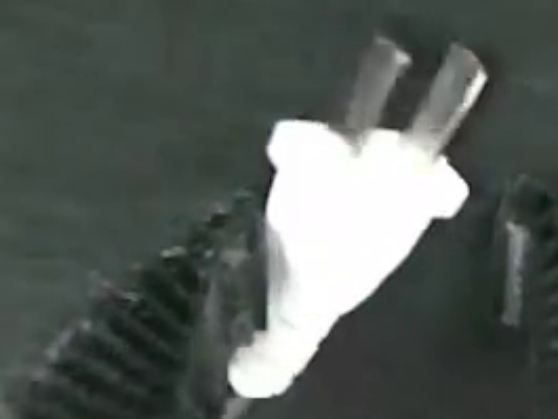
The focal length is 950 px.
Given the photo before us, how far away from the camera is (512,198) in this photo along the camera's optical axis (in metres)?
0.125

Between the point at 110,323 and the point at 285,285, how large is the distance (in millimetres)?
25

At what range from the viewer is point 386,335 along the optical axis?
137mm

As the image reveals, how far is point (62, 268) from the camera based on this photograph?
0.127m

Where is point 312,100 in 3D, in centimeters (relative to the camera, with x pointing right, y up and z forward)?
(0.4, 1.4, 11.9)

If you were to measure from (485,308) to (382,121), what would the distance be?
0.035 m

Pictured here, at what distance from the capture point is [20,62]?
113 mm

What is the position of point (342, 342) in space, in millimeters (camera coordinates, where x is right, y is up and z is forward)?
(9, -18, 137)

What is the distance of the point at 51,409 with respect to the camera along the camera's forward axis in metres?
0.096

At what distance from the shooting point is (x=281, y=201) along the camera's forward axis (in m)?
0.119

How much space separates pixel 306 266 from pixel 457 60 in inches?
1.26

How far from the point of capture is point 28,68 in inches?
4.48

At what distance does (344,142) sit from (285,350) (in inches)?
1.15

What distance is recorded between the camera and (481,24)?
11.6 centimetres

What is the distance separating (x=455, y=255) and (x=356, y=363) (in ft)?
0.070

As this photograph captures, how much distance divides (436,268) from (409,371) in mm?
17

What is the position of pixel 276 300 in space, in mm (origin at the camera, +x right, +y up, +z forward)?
(0, -12, 126)

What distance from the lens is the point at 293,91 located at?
0.118 meters
